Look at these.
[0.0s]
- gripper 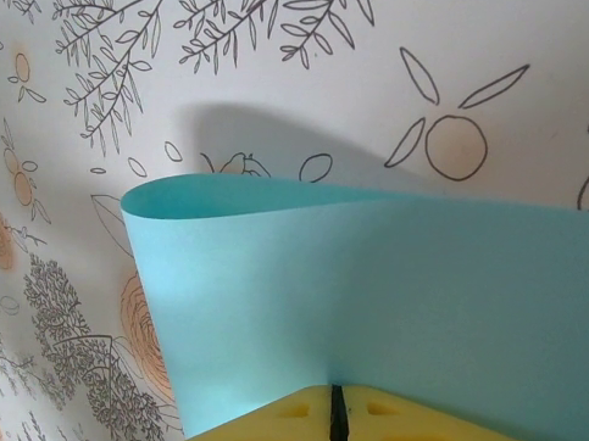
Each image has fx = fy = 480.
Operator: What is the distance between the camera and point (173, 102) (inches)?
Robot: 4.1 inches
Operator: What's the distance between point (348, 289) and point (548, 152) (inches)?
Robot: 1.5 inches
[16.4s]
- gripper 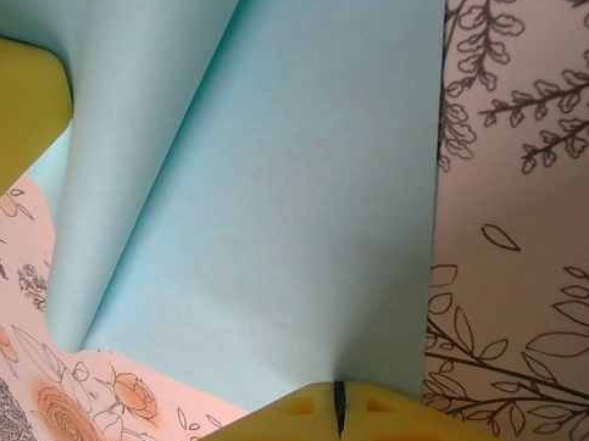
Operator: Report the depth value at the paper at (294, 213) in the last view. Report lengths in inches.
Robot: 3.3 inches
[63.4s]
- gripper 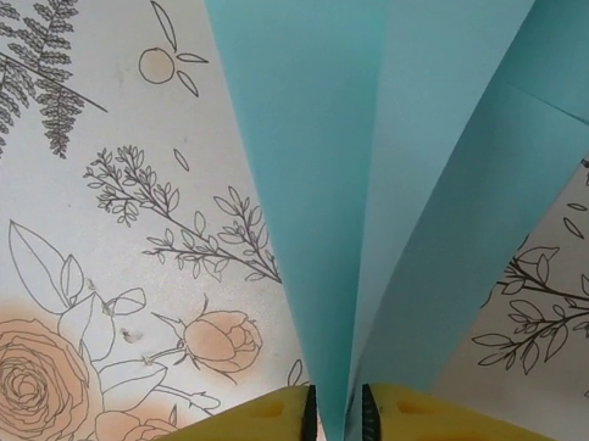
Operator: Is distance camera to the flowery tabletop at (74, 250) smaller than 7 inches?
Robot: yes
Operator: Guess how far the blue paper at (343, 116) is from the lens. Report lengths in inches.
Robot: 4.0 inches
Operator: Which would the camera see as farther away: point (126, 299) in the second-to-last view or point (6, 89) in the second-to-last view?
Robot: point (126, 299) in the second-to-last view
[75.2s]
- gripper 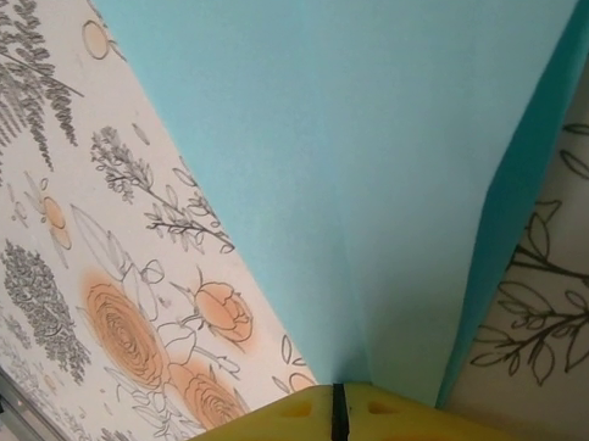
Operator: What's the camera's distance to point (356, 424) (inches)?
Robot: 2.8 inches
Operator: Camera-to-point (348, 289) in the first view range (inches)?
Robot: 3.2 inches
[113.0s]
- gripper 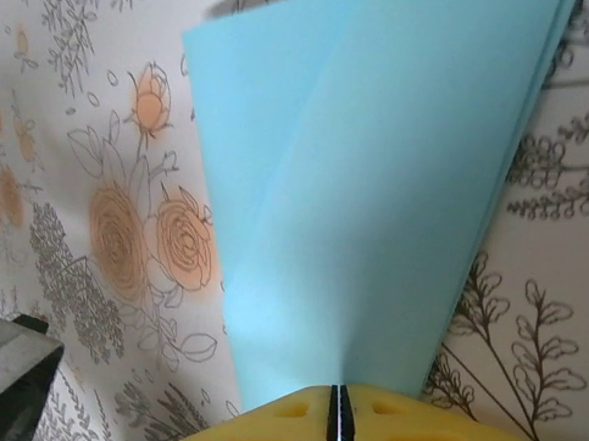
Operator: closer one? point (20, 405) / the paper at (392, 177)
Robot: the paper at (392, 177)
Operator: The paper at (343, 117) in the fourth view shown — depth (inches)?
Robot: 2.7 inches
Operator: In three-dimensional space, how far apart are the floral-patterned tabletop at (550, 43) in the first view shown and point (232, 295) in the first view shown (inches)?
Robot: 2.8 inches
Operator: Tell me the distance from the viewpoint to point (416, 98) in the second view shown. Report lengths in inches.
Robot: 2.5 inches
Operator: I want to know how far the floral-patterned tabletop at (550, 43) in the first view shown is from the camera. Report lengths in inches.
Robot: 2.2 inches
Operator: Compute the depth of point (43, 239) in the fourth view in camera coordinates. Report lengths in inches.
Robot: 6.5 inches
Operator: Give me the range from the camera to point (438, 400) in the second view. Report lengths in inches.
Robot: 3.2 inches
